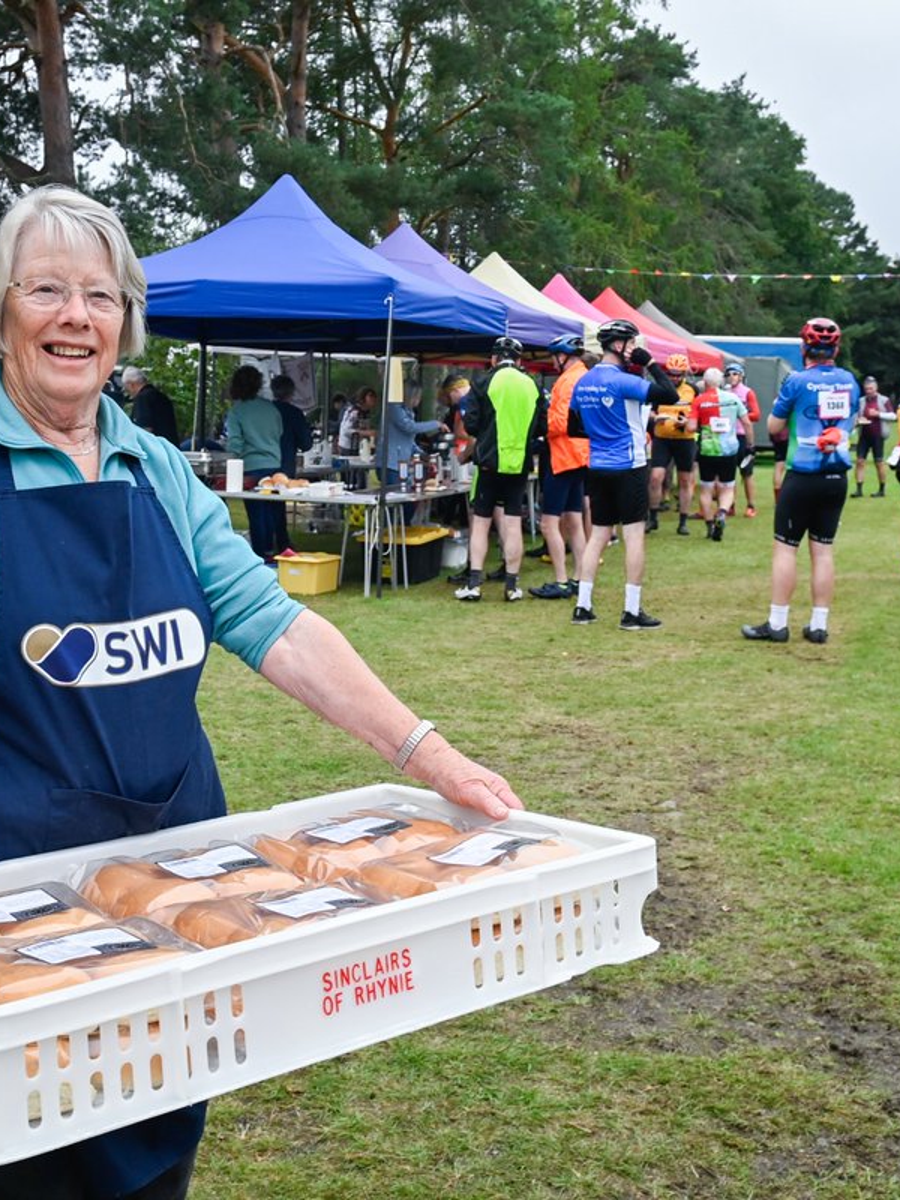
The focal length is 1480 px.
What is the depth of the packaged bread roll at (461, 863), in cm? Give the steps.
Endpoints: (356, 885), (552, 836)
Actual size ~ 26.8 cm
Size in pixels = sqrt((552 - 356)**2 + (885 - 836)**2) = 202 px
Distance from the camera = focal length * actual size / size in pixels = 1480 * 26.8 / 202 = 196.4 cm
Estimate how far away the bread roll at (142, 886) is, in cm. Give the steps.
Endpoints: (85, 899), (208, 885)
Actual size ~ 15.8 cm
Size in pixels = sqrt((208 - 85)**2 + (899 - 885)**2) = 124 px
Distance from the camera = focal length * actual size / size in pixels = 1480 * 15.8 / 124 = 188.6 cm
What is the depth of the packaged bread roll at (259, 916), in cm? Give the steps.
Endpoints: (170, 930), (369, 897)
Actual size ~ 24.0 cm
Size in pixels = sqrt((369 - 170)**2 + (930 - 897)**2) = 202 px
Distance from the camera = focal length * actual size / size in pixels = 1480 * 24.0 / 202 = 175.8 cm
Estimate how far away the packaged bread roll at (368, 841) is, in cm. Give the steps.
Endpoints: (275, 863), (446, 822)
Actual size ~ 25.3 cm
Size in pixels = sqrt((446 - 275)**2 + (863 - 822)**2) = 176 px
Distance from the camera = focal length * actual size / size in pixels = 1480 * 25.3 / 176 = 212.8 cm
